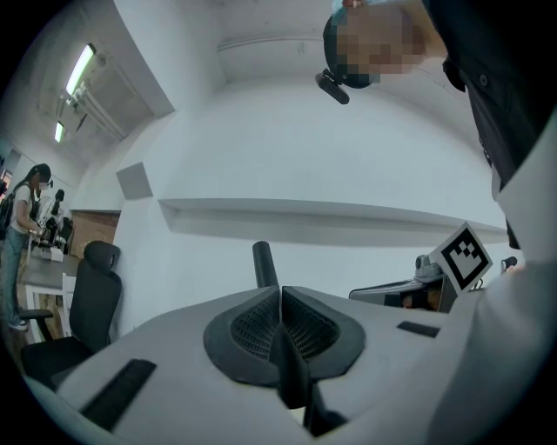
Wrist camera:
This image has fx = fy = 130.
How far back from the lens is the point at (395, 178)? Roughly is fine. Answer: 526 mm or so.
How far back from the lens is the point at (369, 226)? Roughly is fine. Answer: 629 mm or so.
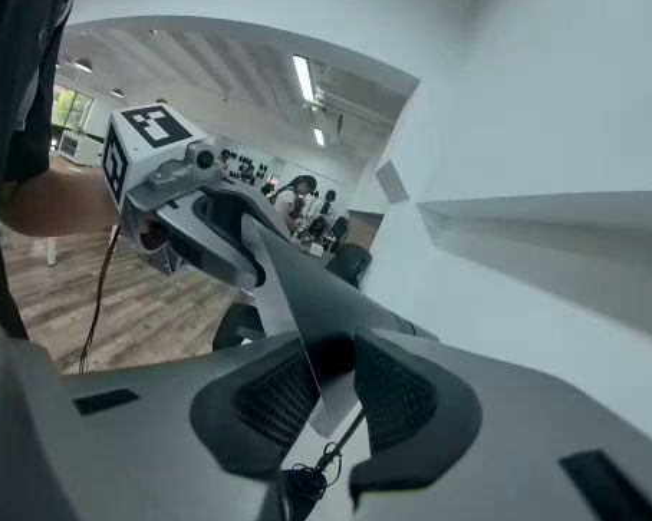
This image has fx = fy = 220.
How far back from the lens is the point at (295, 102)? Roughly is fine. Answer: 4553 mm or so.
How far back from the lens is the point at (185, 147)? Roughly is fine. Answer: 160 mm or so.
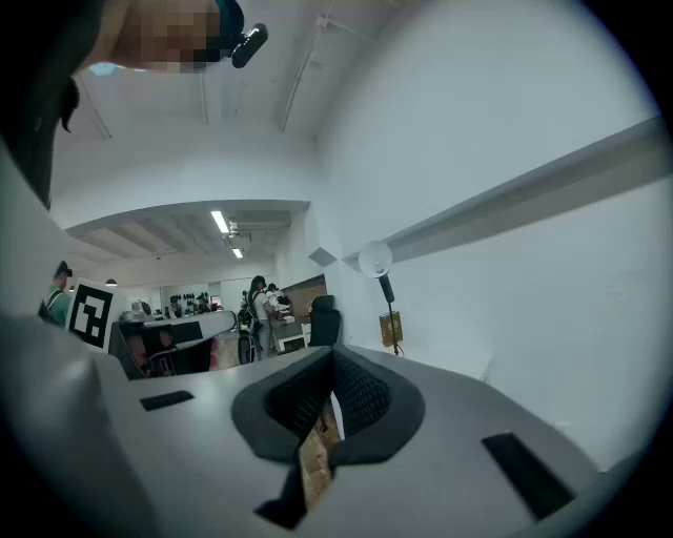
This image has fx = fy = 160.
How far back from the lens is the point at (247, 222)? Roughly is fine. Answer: 3117 mm or so.
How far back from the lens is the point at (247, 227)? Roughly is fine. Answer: 3202 mm or so.
